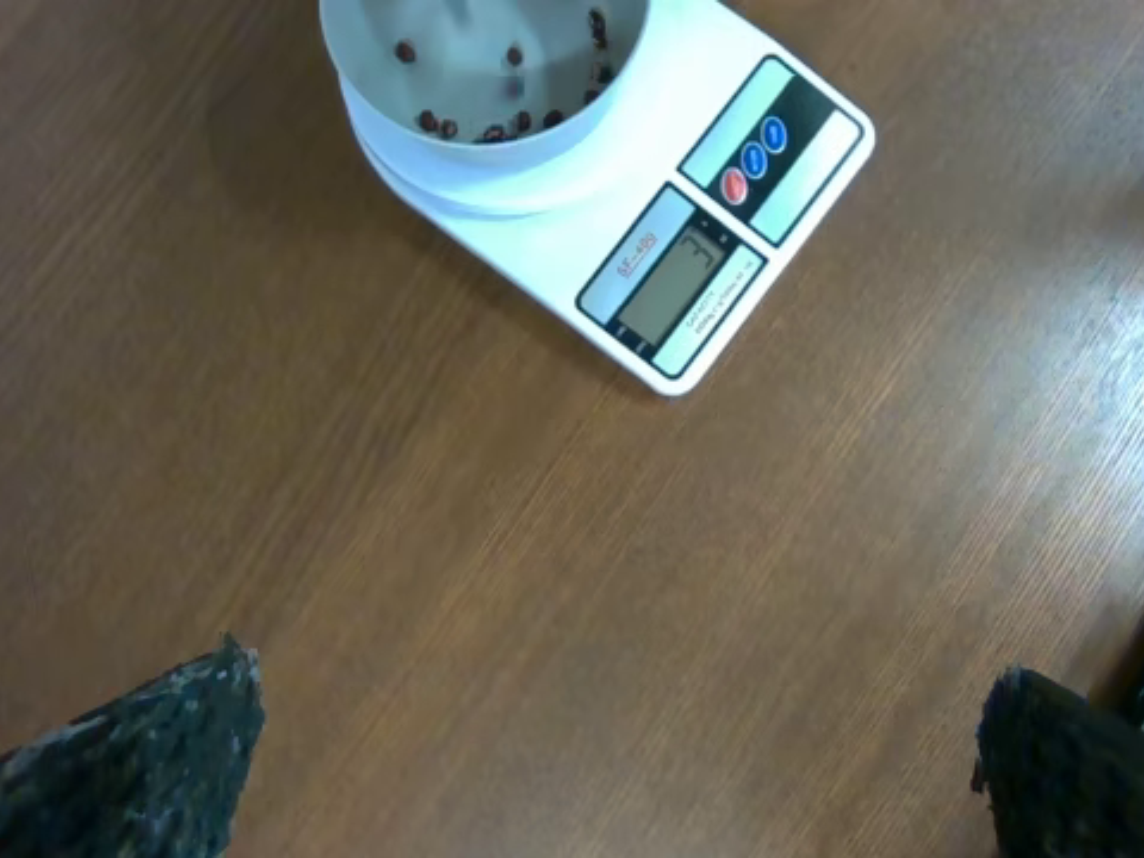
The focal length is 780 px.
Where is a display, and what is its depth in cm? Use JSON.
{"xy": [656, 308], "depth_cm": 33.0}
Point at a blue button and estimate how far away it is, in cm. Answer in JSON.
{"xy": [778, 134], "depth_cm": 33.6}
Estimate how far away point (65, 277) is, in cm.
35.8
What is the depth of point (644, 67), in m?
0.32
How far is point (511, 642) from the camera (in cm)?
33.6
